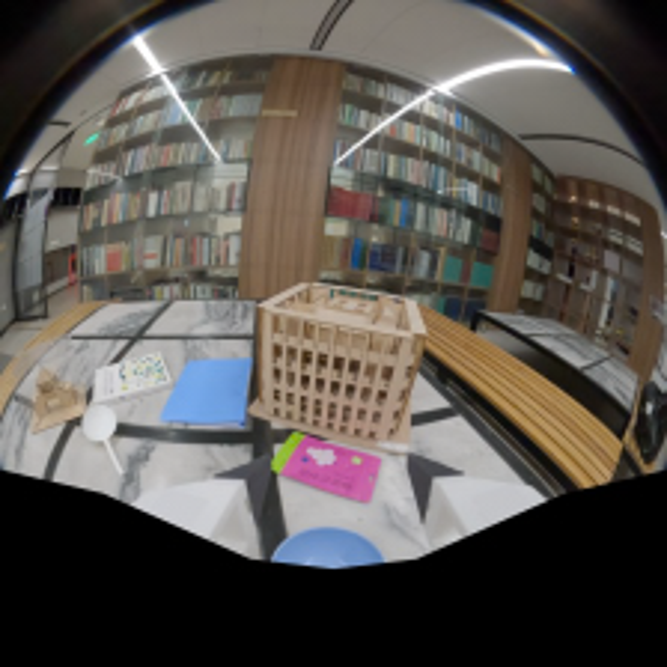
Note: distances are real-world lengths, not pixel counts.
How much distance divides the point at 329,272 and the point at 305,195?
75.5cm

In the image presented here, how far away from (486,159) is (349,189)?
76.24 inches

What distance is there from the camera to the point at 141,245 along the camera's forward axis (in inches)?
71.22

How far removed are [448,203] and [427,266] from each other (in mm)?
784

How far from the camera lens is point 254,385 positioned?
740 millimetres

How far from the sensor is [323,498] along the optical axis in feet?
1.359

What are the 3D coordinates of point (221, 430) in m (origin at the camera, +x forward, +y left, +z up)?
(0.546, 0.264, -0.224)

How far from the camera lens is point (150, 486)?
340 mm

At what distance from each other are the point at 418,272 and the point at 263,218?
5.395ft

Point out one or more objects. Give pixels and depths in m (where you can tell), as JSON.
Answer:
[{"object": "marble table", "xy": [186, 463], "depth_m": 0.430}, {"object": "big wooden building model", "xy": [337, 361]}, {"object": "worktop", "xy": [400, 507], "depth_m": 0.399}, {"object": "small wooden building model", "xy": [58, 397]}]

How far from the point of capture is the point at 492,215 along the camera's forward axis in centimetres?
259.6

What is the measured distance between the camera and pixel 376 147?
2.036m

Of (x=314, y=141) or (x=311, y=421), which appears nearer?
(x=311, y=421)

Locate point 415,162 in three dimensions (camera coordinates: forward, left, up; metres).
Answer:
(2.125, -0.833, 1.769)

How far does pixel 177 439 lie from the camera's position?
483 millimetres

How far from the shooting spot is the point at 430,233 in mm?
2467

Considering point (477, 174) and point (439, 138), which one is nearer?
point (439, 138)

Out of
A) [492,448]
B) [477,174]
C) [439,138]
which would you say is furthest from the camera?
[477,174]
